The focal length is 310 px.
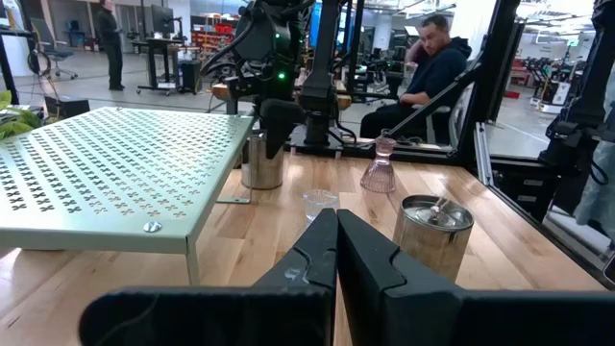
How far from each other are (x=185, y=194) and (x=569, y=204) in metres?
1.136

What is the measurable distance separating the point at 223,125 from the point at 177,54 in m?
4.188

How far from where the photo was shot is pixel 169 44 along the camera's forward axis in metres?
3.904

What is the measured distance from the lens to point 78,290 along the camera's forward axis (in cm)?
30.9

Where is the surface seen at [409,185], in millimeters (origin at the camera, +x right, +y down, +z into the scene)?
(229, 22, 711)

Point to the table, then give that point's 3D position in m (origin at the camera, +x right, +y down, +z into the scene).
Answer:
(312,255), at (0.001, 0.018, 0.072)

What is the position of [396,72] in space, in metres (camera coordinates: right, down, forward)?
(0.689, -0.827, 2.471)

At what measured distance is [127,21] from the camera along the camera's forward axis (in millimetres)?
4071

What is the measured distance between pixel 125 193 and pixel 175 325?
0.695ft

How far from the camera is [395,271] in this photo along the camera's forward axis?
0.210 ft

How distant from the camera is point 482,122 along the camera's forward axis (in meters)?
0.845

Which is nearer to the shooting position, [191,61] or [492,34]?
[492,34]

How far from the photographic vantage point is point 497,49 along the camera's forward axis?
0.768m

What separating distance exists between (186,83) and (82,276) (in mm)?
4146

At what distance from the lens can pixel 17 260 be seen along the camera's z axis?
34.3 cm

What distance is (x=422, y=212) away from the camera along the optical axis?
13.17 inches

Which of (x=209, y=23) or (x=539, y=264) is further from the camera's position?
(x=209, y=23)

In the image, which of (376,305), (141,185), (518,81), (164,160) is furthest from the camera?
(518,81)
